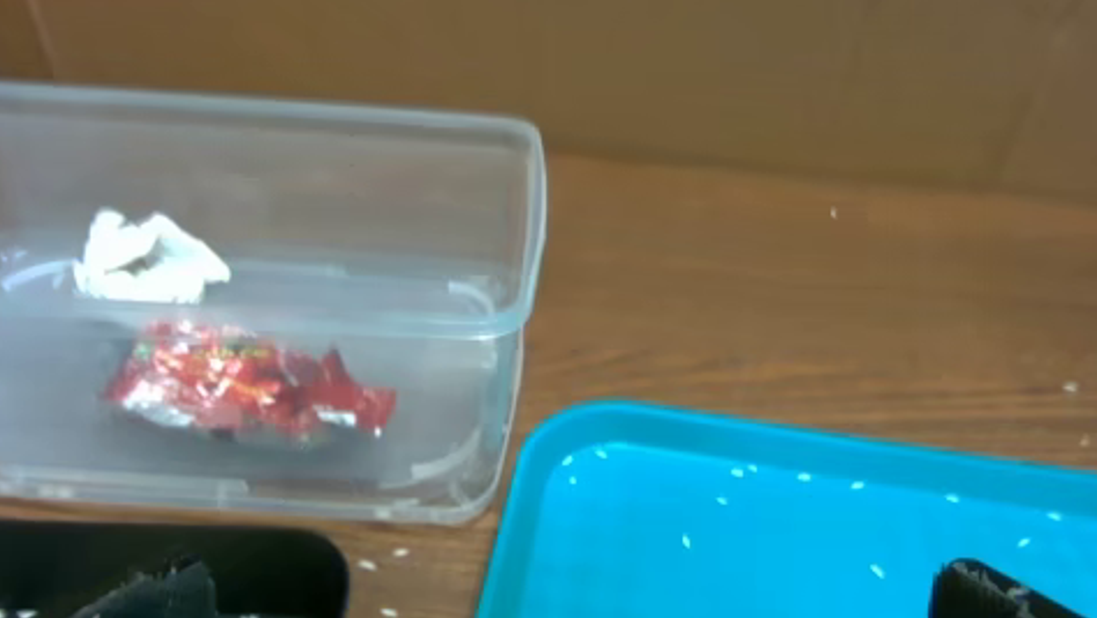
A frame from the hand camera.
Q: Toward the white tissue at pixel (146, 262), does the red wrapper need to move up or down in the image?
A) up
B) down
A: A
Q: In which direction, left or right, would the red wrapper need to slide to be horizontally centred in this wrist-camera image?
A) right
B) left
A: A
